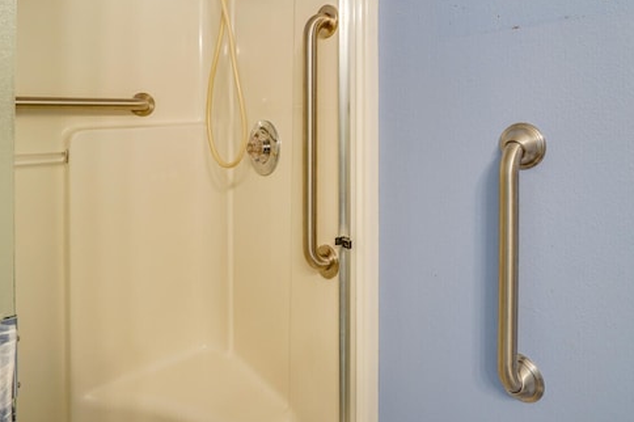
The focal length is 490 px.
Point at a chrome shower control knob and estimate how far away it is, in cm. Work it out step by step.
Location: (263, 147)
Edge pixels: (263, 121), (263, 174)
Size in pixels = 174 - 121 = 53 px
Actual size ≈ 15.6 cm
Depth = focal length * actual size / size in pixels = 490 * 15.6 / 53 = 144.2 cm
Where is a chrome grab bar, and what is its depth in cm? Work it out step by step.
Location: (510, 359)
Edge pixels: (515, 396), (518, 123)
Size in pixels = sqrt((518 - 515)^2 + (396 - 123)^2) = 273 px
Actual size ≈ 45.1 cm
Depth = focal length * actual size / size in pixels = 490 * 45.1 / 273 = 80.9 cm
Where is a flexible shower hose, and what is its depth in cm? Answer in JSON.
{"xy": [231, 55], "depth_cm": 149.6}
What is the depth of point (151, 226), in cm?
153.5
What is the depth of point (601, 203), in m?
0.777
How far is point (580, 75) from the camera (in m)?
0.790
